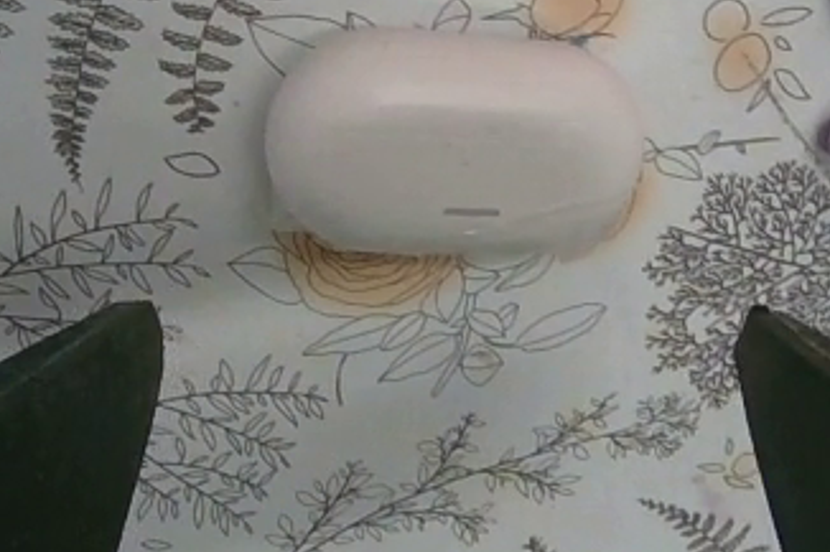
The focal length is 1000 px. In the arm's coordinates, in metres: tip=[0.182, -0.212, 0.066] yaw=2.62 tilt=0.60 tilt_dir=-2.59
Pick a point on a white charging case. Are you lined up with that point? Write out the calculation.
White charging case: at (413, 141)
Going straight down, the gripper lands at: (402, 263)
Offset right in the image ~ 0.001 m
Offset up in the image ~ 0.022 m
Image right, in the arm's axes = (cos(yaw), sin(yaw)) = (cos(2.62), sin(2.62)) = (-0.867, 0.498)
Image up, in the arm's axes = (-sin(yaw), cos(yaw)) = (-0.498, -0.867)
Move = offset right * image right + offset up * image up = 0.001 * (-0.867, 0.498) + 0.022 * (-0.498, -0.867) = (-0.012, -0.019) m
Goal = tip + move = (0.182, -0.212) + (-0.012, -0.019) = (0.170, -0.231) m
Length of the move = sqrt((-0.012)**2 + (-0.019)**2) = 0.022 m
Lined up (within 0.02 m)? 0.022 >= 0.02, so no
